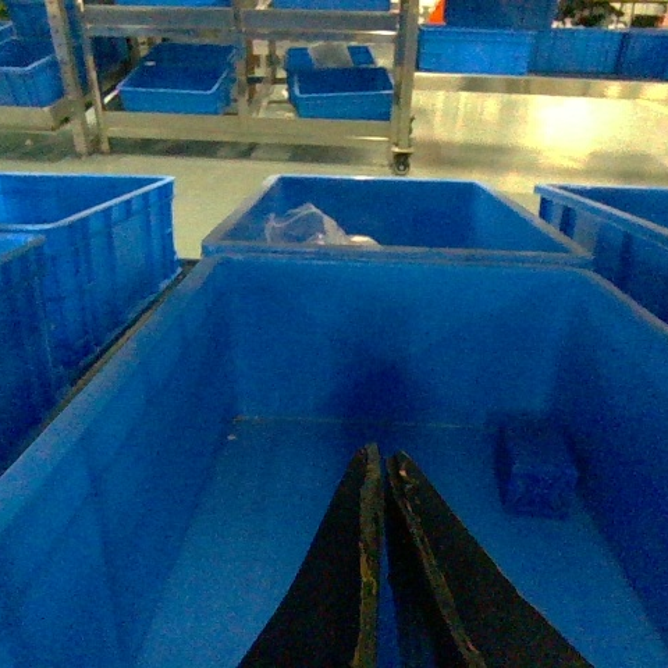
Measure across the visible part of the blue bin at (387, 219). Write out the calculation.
Actual span ≈ 34.3 cm
Edge pixels: (231, 214), (542, 224)
Apparent span = √((542 − 231)² + (224 − 214)²) = 311 px
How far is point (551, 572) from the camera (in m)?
0.37
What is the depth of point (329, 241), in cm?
67.4
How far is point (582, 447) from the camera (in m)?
0.43
